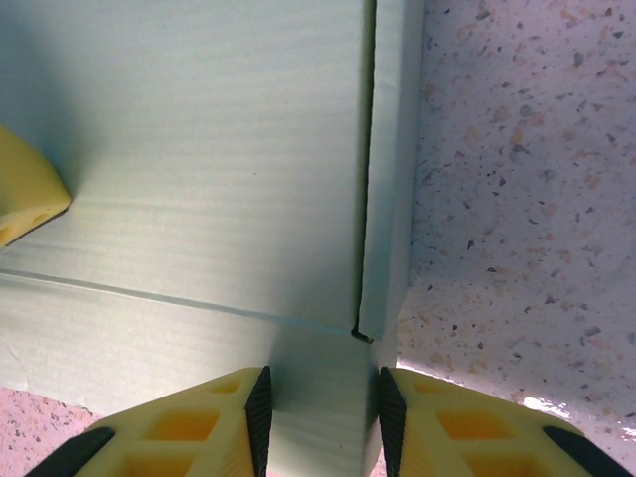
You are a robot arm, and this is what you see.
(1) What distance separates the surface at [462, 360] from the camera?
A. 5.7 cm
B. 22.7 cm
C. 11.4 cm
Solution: C
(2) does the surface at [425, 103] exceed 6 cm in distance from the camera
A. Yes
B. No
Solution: A
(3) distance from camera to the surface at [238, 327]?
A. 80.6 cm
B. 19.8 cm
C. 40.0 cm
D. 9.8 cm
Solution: D
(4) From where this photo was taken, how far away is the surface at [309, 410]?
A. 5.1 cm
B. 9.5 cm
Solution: B
